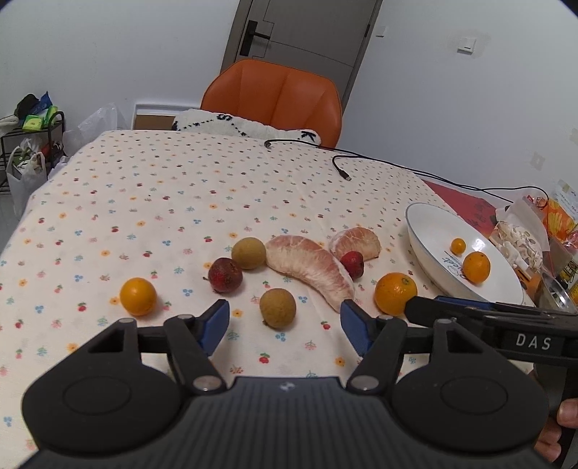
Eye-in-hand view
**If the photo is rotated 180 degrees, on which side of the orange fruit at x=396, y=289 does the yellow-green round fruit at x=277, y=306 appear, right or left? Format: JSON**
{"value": "right"}

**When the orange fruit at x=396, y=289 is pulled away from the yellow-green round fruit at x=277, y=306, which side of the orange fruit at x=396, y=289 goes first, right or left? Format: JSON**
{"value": "right"}

